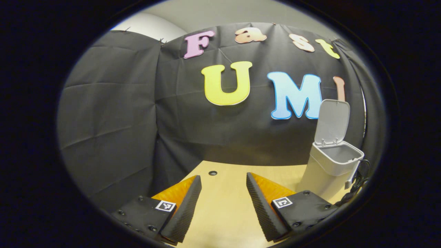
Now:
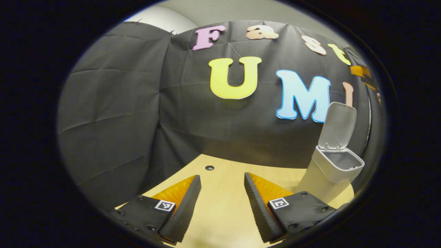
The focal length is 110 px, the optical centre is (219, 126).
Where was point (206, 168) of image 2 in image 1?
[209, 173]
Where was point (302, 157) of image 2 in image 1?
[301, 154]
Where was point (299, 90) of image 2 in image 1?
[291, 90]
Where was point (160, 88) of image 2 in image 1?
[156, 99]
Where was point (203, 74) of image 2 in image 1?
[197, 82]
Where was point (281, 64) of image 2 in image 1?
[272, 66]
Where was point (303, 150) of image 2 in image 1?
[301, 147]
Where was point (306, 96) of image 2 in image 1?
[298, 96]
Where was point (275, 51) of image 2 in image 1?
[265, 54]
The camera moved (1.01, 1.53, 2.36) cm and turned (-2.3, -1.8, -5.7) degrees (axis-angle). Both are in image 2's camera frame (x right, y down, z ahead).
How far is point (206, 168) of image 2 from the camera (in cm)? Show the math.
Match in image 1: (209, 173)
Lens distortion: too large to triangulate
Depth ~ 65.0 cm
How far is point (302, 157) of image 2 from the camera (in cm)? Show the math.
Match in image 1: (301, 154)
Lens distortion: too large to triangulate
Depth ~ 54.1 cm
